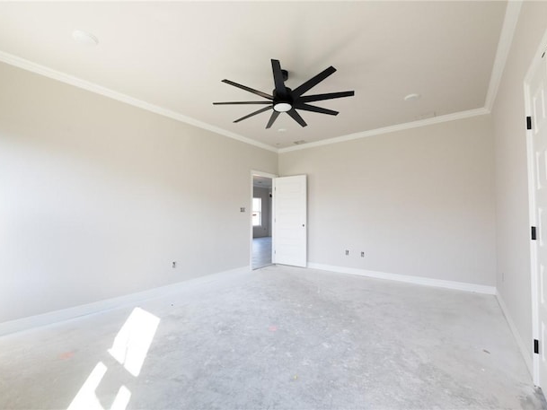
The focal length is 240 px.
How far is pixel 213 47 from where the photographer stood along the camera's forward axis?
2427 mm

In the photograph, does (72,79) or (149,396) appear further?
(72,79)

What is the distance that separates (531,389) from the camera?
1.69 metres

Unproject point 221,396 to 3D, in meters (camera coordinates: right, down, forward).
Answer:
(-0.36, 1.35, 1.68)

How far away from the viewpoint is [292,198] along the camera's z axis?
19.0 ft

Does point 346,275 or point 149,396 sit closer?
point 149,396

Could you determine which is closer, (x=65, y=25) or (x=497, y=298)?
(x=65, y=25)

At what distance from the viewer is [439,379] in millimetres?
1819

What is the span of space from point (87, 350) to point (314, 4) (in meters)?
3.66

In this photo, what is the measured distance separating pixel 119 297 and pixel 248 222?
8.91ft

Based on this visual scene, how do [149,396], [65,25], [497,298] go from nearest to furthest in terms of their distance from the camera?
1. [149,396]
2. [65,25]
3. [497,298]

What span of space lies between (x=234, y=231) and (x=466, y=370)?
13.1 ft

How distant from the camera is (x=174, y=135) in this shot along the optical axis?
13.4 feet

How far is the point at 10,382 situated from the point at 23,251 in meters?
1.41

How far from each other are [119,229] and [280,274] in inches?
121

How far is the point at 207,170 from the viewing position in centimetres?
458

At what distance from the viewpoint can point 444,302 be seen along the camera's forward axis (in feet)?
11.1

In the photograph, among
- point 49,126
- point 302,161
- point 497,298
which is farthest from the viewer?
point 302,161

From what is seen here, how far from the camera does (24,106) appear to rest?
2716 mm

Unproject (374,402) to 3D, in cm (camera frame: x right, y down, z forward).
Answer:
(69, 135, 161)

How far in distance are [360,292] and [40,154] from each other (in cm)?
471

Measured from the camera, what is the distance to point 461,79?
2.96 m

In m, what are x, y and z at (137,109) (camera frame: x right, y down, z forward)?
(-2.05, -1.44, 3.63)
